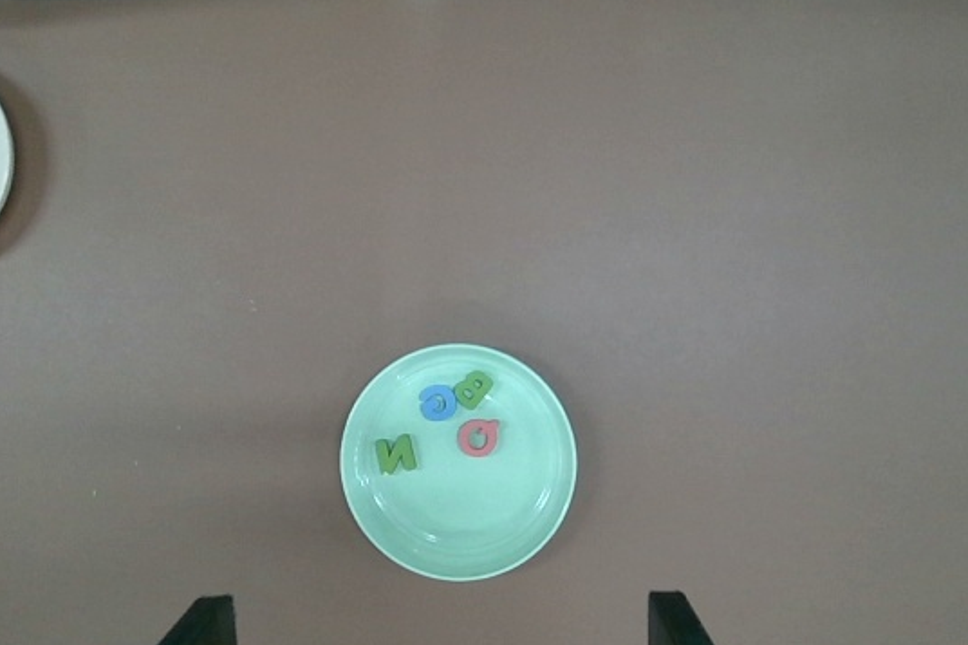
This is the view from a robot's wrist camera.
Along the approach direction, how far is the green plate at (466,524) past the fingertips? Report lengths in millimeters.
=> 425mm in the pointing direction.
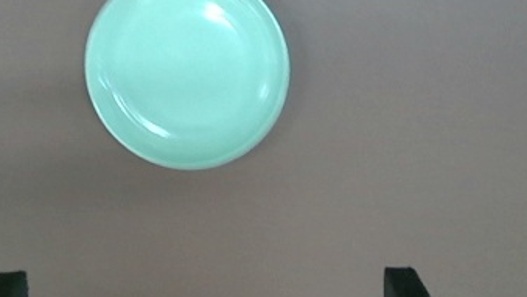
Along the approach direction, how far is the green plate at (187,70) past the fingertips? Report lengths in millimeters.
=> 447mm in the pointing direction.
